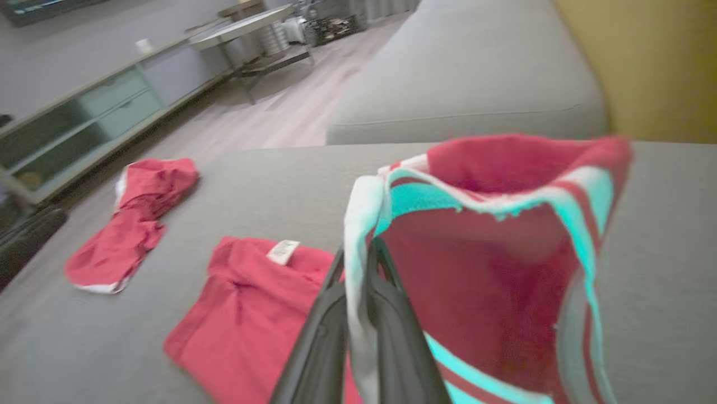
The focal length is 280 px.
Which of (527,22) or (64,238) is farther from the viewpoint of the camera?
(64,238)

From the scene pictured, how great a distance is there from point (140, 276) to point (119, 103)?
205.5 centimetres

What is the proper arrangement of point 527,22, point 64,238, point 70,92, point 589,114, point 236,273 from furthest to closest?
point 70,92 → point 64,238 → point 527,22 → point 589,114 → point 236,273

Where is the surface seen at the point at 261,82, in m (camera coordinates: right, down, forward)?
(-0.869, -1.272, 2.438)

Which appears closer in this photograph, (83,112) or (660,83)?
(660,83)

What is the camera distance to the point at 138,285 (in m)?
0.35

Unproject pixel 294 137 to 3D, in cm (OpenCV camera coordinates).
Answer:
(-33.4, -45.8, 144.0)

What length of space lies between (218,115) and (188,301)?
85.42 inches

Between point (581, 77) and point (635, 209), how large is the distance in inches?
16.15

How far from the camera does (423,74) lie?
0.61m

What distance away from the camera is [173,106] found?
205.2 cm

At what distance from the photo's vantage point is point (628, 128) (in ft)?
1.43

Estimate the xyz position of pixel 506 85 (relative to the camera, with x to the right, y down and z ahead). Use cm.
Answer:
(27.8, -26.3, 51.1)

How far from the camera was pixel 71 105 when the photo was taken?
1569 mm

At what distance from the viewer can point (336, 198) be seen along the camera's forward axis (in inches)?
13.91

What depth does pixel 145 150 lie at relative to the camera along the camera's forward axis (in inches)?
78.34

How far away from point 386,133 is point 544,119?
0.942 ft

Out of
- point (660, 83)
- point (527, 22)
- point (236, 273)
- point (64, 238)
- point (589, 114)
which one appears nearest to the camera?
point (236, 273)

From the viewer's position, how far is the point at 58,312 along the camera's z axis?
0.38 meters

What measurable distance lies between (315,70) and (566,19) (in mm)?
1860

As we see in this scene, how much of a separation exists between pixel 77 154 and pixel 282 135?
1312mm

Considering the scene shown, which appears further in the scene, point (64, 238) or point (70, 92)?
point (70, 92)

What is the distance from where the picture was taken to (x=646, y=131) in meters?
0.41
